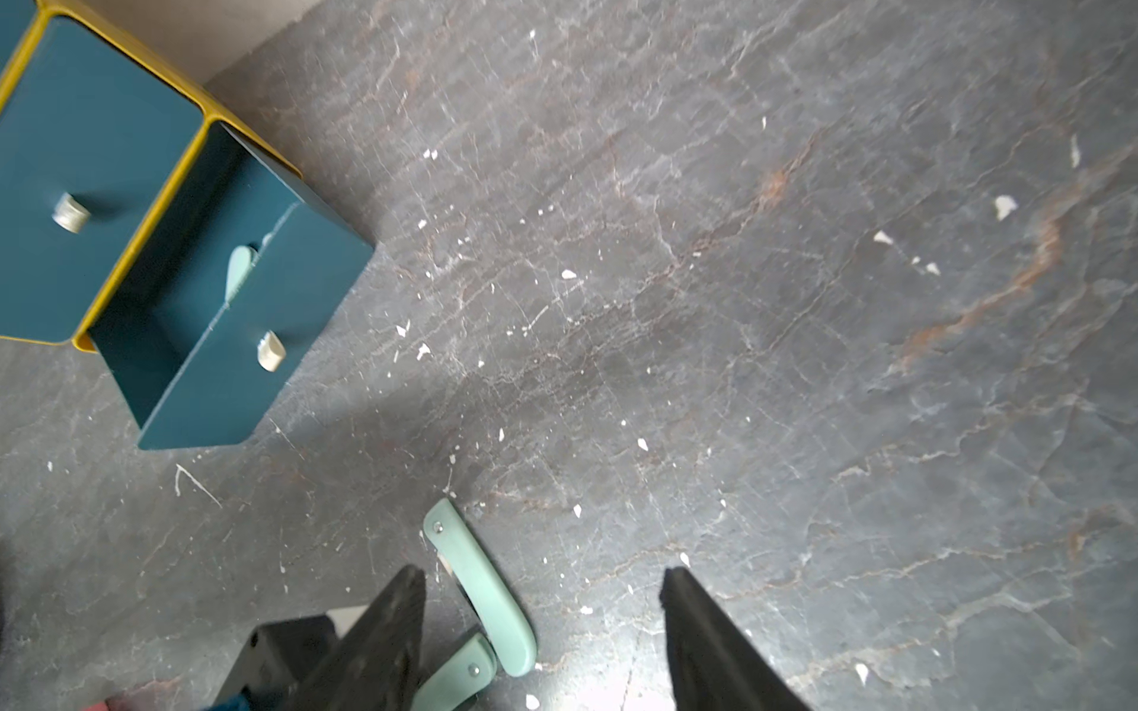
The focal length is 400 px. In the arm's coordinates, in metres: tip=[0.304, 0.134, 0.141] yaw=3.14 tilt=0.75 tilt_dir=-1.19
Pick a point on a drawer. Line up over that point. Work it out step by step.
Drawer: pixel (175, 342)
Going straight down, the gripper lands at: (629, 510)
Offset right in the picture ≈ -0.384 m
Offset up in the picture ≈ 0.114 m
Picture right, in the arm's axes = (cos(yaw), sin(yaw)) = (cos(3.14), sin(3.14)) = (-1.000, 0.002)
Picture up, in the arm's axes = (-sin(yaw), cos(yaw)) = (-0.002, -1.000)
Move = offset right × picture right + offset up × picture up = -0.384 × (-1.000, 0.002) + 0.114 × (-0.002, -1.000) = (0.384, -0.115) m
New position = tip + move = (0.304, 0.134) + (0.384, -0.115) = (0.688, 0.019) m
Distance to move = √(0.384² + (-0.115)²) = 0.401 m
Lined up before moving (within 0.02 m)? 0.401 ≥ 0.02, so no
